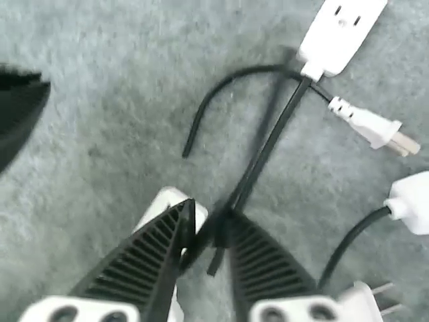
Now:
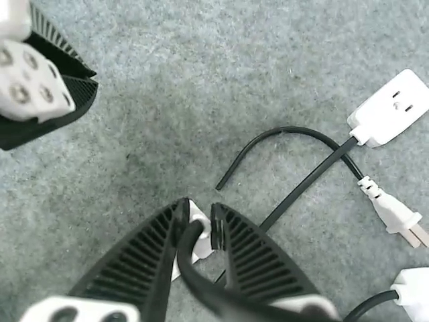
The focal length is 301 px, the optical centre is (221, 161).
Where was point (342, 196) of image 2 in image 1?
[317, 125]
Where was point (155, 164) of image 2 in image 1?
[118, 151]
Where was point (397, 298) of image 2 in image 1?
[390, 213]
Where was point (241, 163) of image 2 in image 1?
[201, 124]
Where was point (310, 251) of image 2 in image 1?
[295, 190]
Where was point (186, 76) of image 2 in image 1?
[120, 54]
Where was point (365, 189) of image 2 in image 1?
[337, 111]
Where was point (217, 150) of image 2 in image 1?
[174, 119]
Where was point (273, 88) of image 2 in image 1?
[214, 33]
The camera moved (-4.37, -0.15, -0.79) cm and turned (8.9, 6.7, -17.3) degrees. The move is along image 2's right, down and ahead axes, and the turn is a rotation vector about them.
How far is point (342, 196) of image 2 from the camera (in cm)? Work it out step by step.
Match in image 1: (317, 125)
Lens distortion: small
Corrected for the turn = (317, 125) rotated by (-8.9, -6.7, 17.3) degrees = (279, 196)
Shift in x = 279 - 342 = -63 px
Pixels from centre = 279 - 221 = 58 px
Depth = (focal length * move right - pixels from centre * move ahead) / shift = (301 * (-4.37) - 58 * (-0.79)) / (-63) = (-1315.37 - (-45.82)) / (-63) = -1269.55 / (-63) = 20.2 cm
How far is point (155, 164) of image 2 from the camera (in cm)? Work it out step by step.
Match in image 1: (118, 151)
Lens distortion: small
Corrected for the turn = (118, 151) rotated by (-8.9, -6.7, 17.3) degrees = (78, 161)
Shift in x = 78 - 155 = -77 px
Pixels from centre = 78 - 221 = -143 px
Depth = (focal length * move right - pixels from centre * move ahead) / shift = (301 * (-4.37) - (-143) * (-0.79)) / (-77) = (-1315.37 - 112.97) / (-77) = -1428.34 / (-77) = 18.5 cm
